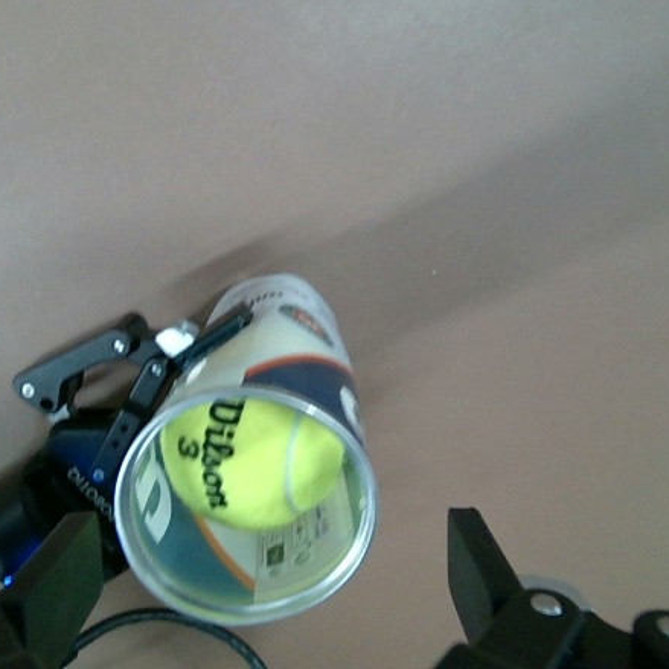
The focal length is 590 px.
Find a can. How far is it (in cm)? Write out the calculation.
Pixel: (227, 576)
Edge pixels: (117, 481), (361, 428)
Apparent size = sqrt((361 - 117)^2 + (481 - 428)^2) = 250 px
True size ≈ 8.2 cm
Distance from the camera = focal length * true size / apparent size = 590 * 8.2 / 250 = 19.4 cm
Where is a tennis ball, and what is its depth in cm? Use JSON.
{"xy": [252, 462], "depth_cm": 19.9}
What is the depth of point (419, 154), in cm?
34.6
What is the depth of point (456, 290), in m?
0.373
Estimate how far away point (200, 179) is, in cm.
34.2
